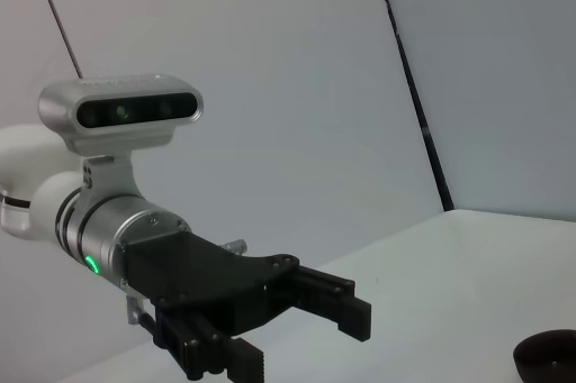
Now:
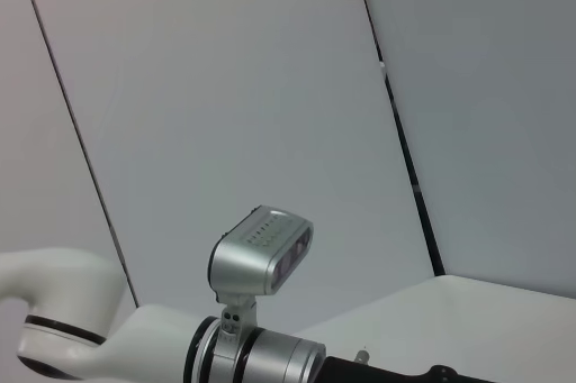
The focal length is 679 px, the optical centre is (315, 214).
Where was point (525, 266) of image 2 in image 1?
[534, 195]
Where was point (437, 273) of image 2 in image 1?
[446, 208]
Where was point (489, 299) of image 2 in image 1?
[499, 229]
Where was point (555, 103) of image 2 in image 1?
[562, 25]
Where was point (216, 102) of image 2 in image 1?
[217, 42]
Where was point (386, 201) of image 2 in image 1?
[392, 138]
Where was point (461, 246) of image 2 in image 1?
[469, 180]
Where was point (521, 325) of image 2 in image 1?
[531, 251]
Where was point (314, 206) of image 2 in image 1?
[320, 145]
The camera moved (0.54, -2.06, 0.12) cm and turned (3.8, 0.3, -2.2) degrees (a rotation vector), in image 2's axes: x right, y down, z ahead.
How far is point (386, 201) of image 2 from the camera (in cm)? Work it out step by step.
Same point in image 1: (392, 138)
Lens distortion: small
With the camera's turn undone = (392, 138) rotated by (-3.8, -0.3, 2.2) degrees = (390, 186)
Shift in y = 186 - 201 = -15 px
Pixels from centre = 186 - 214 = -28 px
Depth = (focal length · move down - pixels from centre · move ahead) / shift = (679 · (-2.06) - (-28) · 0.12) / (-15) = (-1398.74 - (-3.36)) / (-15) = -1395.38 / (-15) = 93.0 cm
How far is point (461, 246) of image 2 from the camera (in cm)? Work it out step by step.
Same point in image 1: (469, 180)
Lens distortion: small
With the camera's turn undone = (469, 180) rotated by (-3.8, -0.3, 2.2) degrees = (465, 231)
Shift in y = 231 - 246 = -15 px
Pixels from centre = 231 - 214 = 17 px
Depth = (focal length · move down - pixels from centre · move ahead) / shift = (679 · (-2.06) - 17 · 0.12) / (-15) = (-1398.74 - 2.04) / (-15) = -1400.78 / (-15) = 93.4 cm
